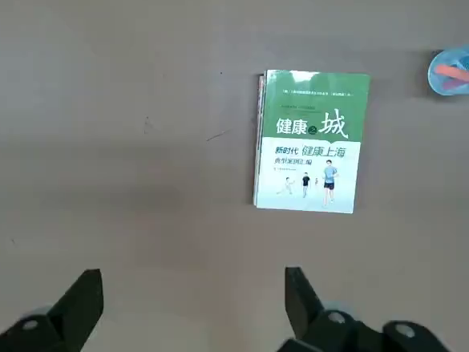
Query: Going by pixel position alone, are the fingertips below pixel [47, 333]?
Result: No.
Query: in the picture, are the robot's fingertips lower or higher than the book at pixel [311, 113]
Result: The robot's fingertips are lower in the picture.
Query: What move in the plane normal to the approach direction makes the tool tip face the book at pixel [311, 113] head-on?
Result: Lining the jaws up with the book at pixel [311, 113] requires a translation of 6.8 in right and 3.6 in up.
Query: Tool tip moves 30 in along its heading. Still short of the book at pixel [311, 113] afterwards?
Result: No.
